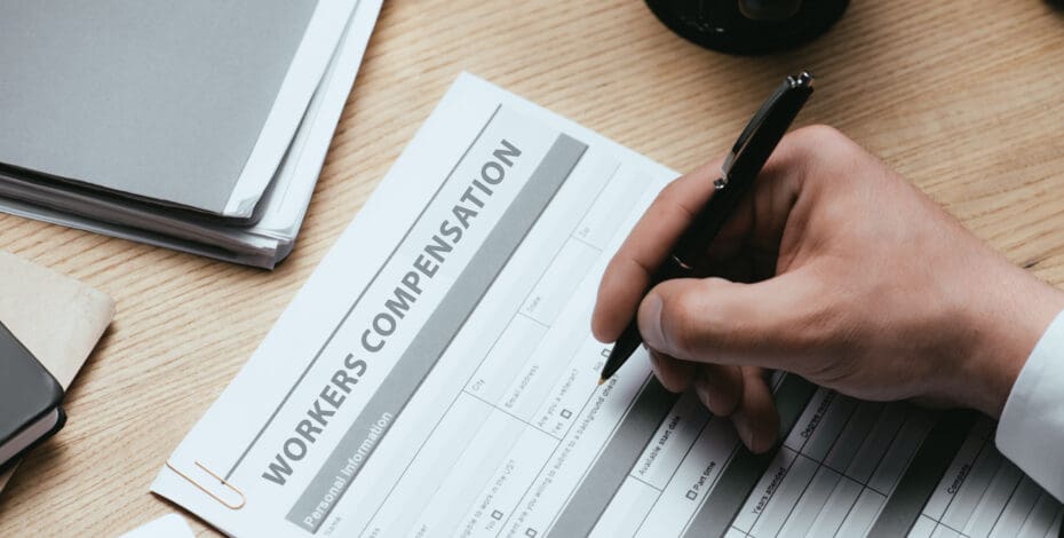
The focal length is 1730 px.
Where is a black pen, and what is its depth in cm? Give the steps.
Location: (722, 198)
Edge pixels: (598, 384), (807, 72)
Size in pixels = sqrt((807 - 598)^2 + (384 - 72)^2) = 376 px
True size ≈ 13.8 cm
Depth = focal length * true size / size in pixels = 1730 * 13.8 / 376 = 63.5 cm
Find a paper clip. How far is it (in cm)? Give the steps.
Location: (208, 491)
Edge pixels: (166, 461), (244, 503)
Size in pixels = sqrt((244 - 166)^2 + (503 - 461)^2) = 89 px
True size ≈ 3.3 cm
Depth = focal length * true size / size in pixels = 1730 * 3.3 / 89 = 64.1 cm
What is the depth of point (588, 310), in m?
0.680
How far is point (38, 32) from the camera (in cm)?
69.0
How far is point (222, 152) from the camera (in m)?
0.680
